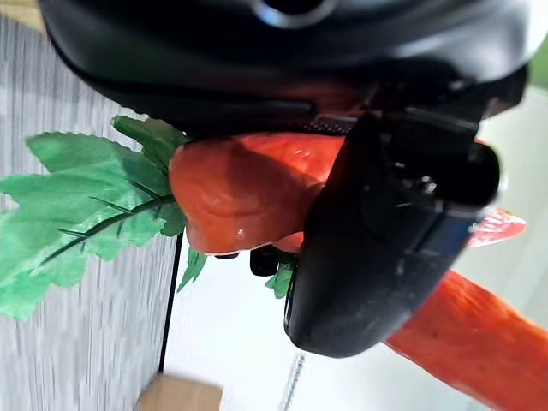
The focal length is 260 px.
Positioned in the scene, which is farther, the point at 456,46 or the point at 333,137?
the point at 333,137

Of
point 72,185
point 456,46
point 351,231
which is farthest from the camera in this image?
point 72,185

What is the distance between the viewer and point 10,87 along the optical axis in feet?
2.275

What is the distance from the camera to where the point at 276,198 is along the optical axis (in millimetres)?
77

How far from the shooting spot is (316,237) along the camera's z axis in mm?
70

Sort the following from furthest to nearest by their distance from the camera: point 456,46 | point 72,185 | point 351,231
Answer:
point 72,185, point 351,231, point 456,46

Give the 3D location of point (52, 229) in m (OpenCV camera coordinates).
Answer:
(-0.075, 0.003, 0.083)

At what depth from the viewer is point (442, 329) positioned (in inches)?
3.45

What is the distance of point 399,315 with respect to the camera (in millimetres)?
70

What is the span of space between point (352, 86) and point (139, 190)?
0.079 metres

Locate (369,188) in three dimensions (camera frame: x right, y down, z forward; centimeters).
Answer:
(1.8, -0.6, 5.7)

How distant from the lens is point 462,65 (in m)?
0.043

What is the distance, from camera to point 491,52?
4.0 centimetres

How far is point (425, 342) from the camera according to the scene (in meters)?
0.092

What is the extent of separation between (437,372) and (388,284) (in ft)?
0.179

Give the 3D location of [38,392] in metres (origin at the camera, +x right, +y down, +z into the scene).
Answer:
(-1.051, 0.733, 1.068)

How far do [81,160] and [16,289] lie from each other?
0.147 ft

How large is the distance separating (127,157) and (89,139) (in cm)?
1.4

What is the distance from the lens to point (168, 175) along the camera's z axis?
9.0 cm

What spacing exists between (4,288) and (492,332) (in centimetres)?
14.8

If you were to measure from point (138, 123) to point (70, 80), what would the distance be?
3.748ft

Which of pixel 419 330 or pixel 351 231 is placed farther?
pixel 419 330
